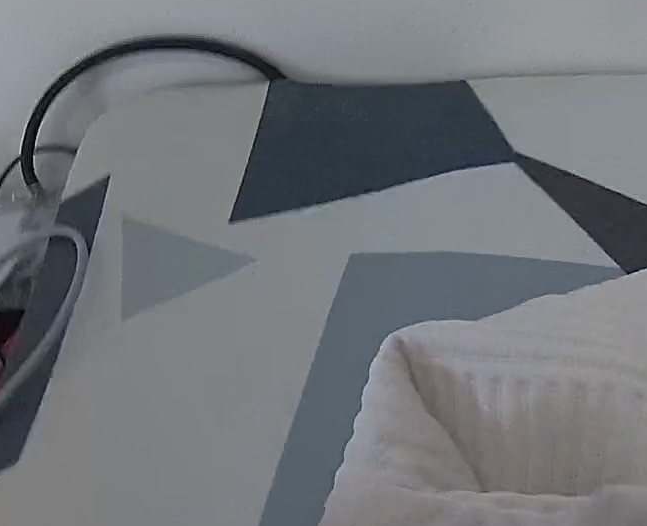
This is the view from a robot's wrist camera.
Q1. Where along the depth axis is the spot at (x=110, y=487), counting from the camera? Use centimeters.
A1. It's about 22 cm away.

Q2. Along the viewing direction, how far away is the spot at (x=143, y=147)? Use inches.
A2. Looks like 13 in.

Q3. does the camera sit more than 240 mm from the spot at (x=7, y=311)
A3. Yes

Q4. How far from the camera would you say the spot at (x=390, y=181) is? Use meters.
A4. Roughly 0.28 m.

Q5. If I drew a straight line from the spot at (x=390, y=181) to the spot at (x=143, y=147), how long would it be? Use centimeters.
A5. That's roughly 12 cm.

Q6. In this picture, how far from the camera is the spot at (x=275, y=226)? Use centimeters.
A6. I'd say 29 cm.

